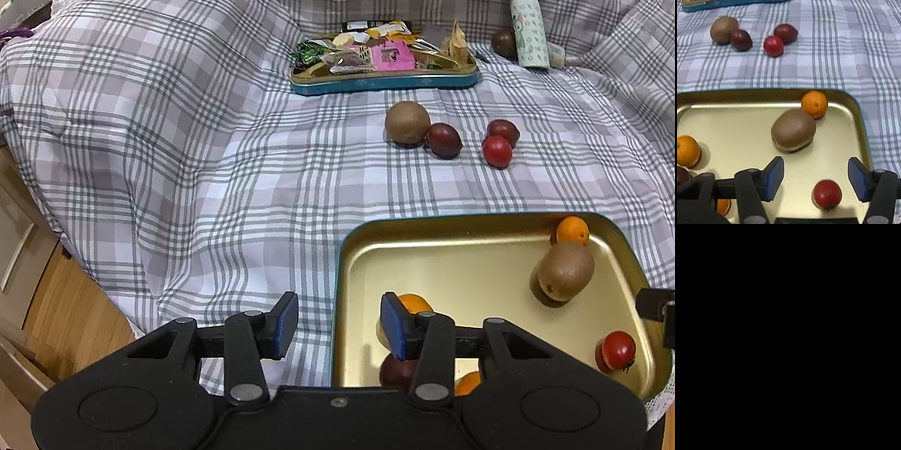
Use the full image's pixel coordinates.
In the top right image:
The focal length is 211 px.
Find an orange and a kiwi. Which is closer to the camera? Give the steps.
Orange: at (814, 104), depth ≈ 29.6 cm
Kiwi: at (793, 130), depth ≈ 26.0 cm
Depths: 26.0 < 29.6
Closer: kiwi
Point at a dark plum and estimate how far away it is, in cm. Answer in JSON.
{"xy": [678, 177], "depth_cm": 21.9}
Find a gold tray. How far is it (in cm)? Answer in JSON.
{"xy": [856, 128], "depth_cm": 30.4}
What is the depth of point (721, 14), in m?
0.411
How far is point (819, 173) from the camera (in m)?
0.274
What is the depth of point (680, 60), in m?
0.336
